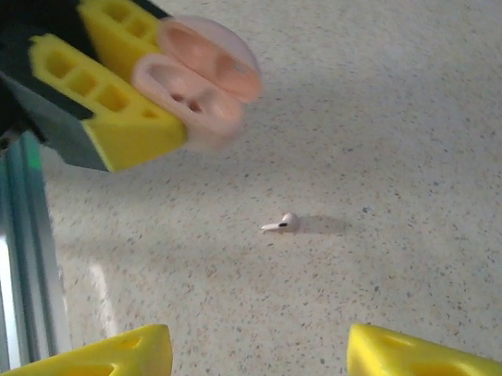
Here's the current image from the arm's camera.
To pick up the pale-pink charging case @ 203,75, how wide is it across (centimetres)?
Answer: ~4.4 centimetres.
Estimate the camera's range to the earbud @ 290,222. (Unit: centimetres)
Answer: ~32.1 centimetres.
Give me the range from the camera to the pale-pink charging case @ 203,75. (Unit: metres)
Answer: ~0.151 metres.
